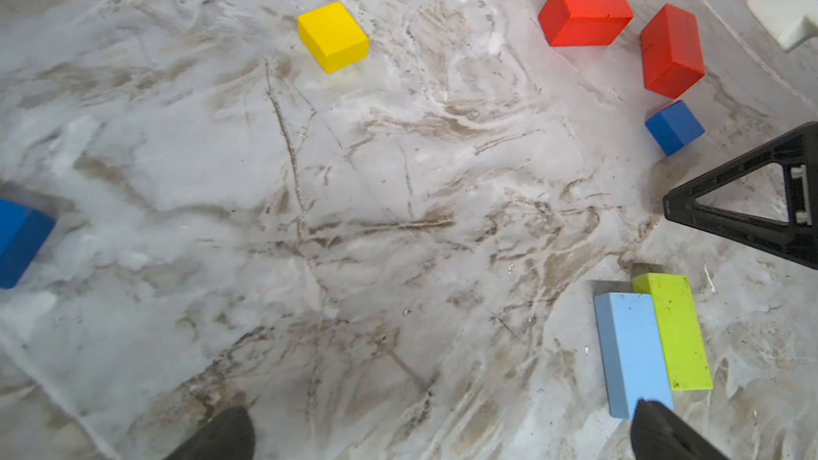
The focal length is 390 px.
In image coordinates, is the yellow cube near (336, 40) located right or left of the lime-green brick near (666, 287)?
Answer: left
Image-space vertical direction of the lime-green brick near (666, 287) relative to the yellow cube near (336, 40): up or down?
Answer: down
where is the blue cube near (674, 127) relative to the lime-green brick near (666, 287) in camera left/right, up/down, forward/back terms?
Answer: right: 3.5 centimeters / up: 9.9 centimeters / forward: 5.1 centimeters
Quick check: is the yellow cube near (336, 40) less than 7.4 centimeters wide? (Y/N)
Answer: Y
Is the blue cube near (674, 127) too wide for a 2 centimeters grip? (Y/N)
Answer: Y
